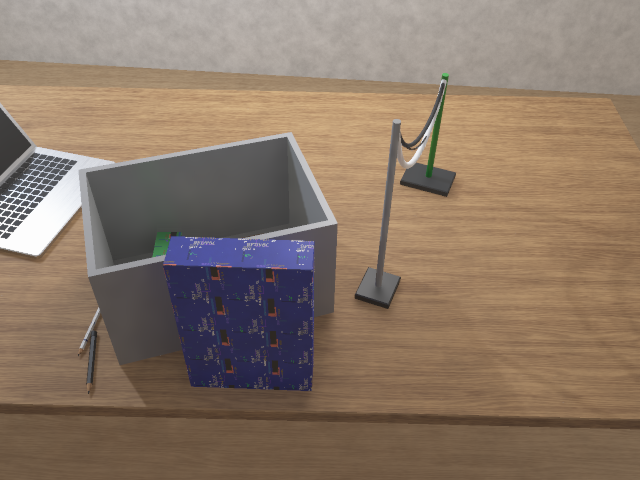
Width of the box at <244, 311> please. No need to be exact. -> 0.20 m
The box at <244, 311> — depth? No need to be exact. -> 0.91 m
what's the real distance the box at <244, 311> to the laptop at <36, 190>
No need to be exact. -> 0.72 m
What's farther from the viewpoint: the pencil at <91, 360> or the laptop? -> the laptop
